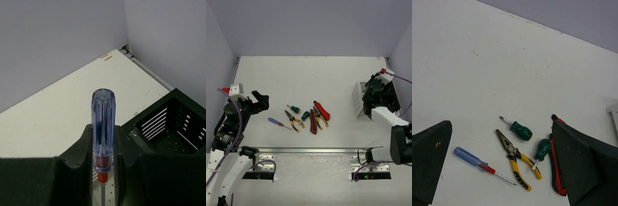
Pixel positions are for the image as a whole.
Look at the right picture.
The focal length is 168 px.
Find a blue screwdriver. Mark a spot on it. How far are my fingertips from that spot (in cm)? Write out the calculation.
Where the fingertips would meet: pixel (501, 123), depth ≈ 14.9 cm
Blue screwdriver: pixel (470, 159), depth ≈ 36.6 cm
Ahead = object depth − fingertip depth = 36.6 − 14.9 = 21.7 cm
Right of the fingertips ≈ -7.6 cm
Down from the fingertips ≈ 10.1 cm
Straight-line distance = √(ahead² + right² + down²) = √(21.7² + (-7.6)² + 10.1²) = 25.1 cm
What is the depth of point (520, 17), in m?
0.64
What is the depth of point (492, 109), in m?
0.45
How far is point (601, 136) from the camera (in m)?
0.56
